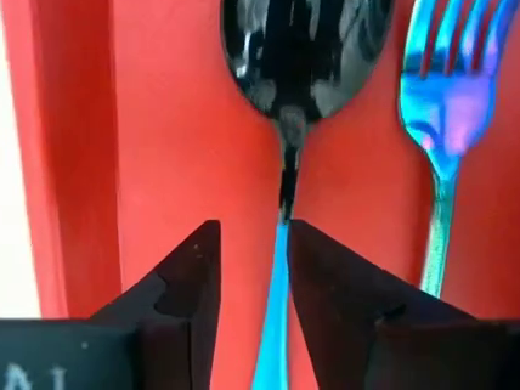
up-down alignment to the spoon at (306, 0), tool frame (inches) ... 2.5 up
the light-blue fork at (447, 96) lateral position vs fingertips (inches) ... 2.0 right
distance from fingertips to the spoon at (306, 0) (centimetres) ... 6.4
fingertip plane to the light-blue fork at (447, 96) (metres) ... 0.009
